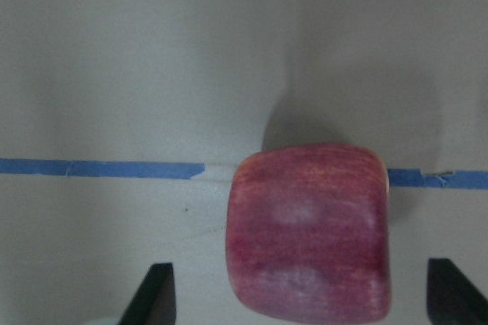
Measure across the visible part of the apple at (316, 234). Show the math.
True span ≈ 6.0 cm
Edge pixels: (226, 237), (388, 232)
Span in the image = √((388 − 226)² + (237 − 232)²) = 162 px
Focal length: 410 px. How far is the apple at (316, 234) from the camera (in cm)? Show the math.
Distance = focal length × true span ÷ span in the image = 410 × 6.0 ÷ 162 = 15.2 cm
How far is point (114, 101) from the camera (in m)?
0.218
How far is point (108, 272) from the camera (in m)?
0.261
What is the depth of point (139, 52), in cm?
20.6
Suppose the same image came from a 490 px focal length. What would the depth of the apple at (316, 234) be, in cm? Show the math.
Distance = focal length × true span ÷ span in the image = 490 × 6.0 ÷ 162 = 18.1 cm
